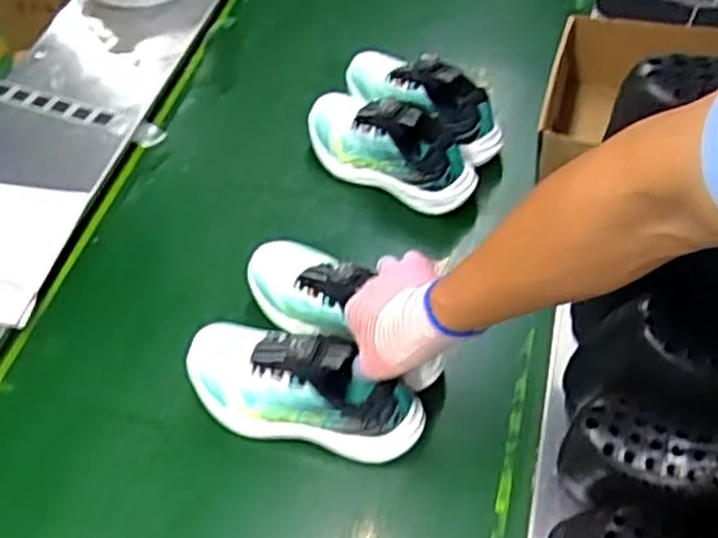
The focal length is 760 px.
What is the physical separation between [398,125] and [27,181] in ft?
1.532

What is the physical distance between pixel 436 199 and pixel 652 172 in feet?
1.595

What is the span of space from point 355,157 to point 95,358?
38.5 cm

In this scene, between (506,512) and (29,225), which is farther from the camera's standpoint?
(29,225)

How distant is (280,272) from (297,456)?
0.192m

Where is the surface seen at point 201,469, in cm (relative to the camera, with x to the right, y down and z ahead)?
(-15.2, 19.3, 72.6)

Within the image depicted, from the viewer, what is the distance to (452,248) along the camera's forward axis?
0.913 metres

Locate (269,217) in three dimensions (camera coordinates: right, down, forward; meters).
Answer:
(-0.111, -0.064, 0.941)

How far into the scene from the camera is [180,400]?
0.770 meters

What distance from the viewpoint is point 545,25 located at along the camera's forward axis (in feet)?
3.806

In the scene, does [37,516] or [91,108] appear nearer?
[37,516]

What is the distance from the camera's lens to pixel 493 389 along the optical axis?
0.756 m

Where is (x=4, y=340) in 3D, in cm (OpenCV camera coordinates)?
(-38.3, 7.7, 81.1)

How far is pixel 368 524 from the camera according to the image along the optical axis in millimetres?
684

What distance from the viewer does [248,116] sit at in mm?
1034

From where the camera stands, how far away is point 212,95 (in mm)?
1070

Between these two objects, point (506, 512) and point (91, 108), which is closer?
point (506, 512)

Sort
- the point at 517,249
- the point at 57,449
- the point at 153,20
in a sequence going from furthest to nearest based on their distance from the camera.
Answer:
the point at 153,20
the point at 57,449
the point at 517,249

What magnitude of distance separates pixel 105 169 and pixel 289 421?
1.507 ft

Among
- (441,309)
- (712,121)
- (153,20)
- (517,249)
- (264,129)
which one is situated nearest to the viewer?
(712,121)

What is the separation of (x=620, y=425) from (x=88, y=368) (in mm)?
538

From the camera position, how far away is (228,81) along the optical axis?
1084mm

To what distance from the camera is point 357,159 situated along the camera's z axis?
929 mm
